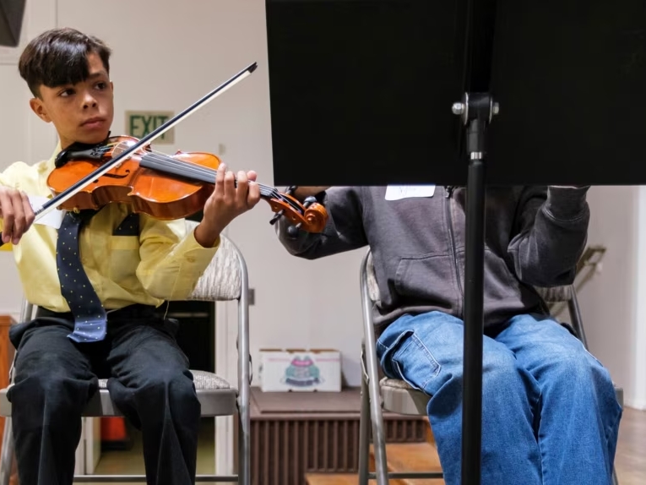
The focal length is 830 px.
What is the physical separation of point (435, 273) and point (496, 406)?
35 centimetres

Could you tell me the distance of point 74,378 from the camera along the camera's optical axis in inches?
53.4

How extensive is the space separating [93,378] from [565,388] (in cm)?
77

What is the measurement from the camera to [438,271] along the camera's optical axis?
5.16 ft

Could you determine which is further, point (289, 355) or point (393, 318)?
point (289, 355)

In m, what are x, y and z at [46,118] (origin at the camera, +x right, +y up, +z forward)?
(-0.55, 0.25, 1.62)

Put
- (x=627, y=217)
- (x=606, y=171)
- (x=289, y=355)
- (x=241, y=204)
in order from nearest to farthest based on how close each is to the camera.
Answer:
(x=606, y=171)
(x=241, y=204)
(x=289, y=355)
(x=627, y=217)

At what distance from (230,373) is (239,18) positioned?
65.2 inches

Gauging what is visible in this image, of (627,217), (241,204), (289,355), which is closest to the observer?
(241,204)

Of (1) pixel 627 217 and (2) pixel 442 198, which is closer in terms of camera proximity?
(2) pixel 442 198

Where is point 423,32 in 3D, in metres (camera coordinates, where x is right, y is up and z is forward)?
(0.12, 0.26, 1.02)

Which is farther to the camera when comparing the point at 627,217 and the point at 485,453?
the point at 627,217

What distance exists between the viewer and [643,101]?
1.07 m

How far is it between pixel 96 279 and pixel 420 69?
0.80m

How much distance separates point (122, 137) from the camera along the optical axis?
1.56 meters

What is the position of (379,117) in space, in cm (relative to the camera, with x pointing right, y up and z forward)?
(7, 16, 107)

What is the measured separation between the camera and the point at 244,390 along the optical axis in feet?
5.16

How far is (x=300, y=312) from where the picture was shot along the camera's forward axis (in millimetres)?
3903

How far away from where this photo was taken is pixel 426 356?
1.41 meters

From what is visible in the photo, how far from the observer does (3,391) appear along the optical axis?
4.53ft

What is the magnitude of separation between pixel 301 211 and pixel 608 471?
650 millimetres

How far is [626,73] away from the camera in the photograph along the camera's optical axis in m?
1.05

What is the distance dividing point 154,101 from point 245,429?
8.33 feet
